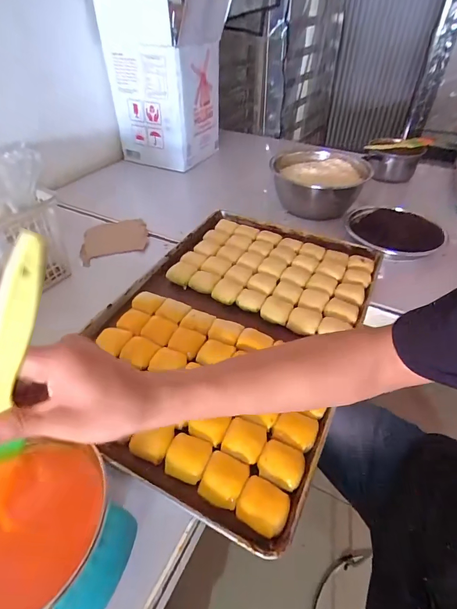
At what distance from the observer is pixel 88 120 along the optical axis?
3.160 feet

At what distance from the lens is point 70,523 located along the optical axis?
0.320 meters

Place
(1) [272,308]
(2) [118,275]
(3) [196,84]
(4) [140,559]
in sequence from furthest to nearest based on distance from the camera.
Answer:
(3) [196,84]
(2) [118,275]
(1) [272,308]
(4) [140,559]

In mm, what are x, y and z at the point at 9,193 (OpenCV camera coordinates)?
(-385, -196, 596)

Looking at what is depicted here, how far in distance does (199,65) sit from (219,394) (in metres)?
1.013

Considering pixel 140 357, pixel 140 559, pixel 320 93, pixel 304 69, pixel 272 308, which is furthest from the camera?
pixel 320 93

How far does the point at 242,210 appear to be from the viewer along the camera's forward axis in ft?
4.502

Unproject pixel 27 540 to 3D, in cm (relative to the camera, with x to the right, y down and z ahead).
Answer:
(-18.1, 21.2, 30.4)

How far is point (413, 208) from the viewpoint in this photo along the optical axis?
1141 mm

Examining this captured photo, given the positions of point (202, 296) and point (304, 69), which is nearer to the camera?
point (202, 296)

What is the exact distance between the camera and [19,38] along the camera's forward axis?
30.63 inches

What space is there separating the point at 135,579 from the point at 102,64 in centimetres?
106.6

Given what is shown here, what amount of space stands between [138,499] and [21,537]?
4.28 inches

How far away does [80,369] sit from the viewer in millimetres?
231

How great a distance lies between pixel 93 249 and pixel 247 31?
96.6cm

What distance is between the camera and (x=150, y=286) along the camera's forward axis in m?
0.622

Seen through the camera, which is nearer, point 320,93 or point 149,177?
point 149,177

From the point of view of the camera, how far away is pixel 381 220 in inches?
32.25

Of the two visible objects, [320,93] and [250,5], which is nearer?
[250,5]

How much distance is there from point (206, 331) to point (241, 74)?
1.424m

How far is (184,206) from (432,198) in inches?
33.87

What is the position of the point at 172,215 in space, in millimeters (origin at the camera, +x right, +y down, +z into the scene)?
(-216, -343, 1301)

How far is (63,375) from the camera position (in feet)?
0.755
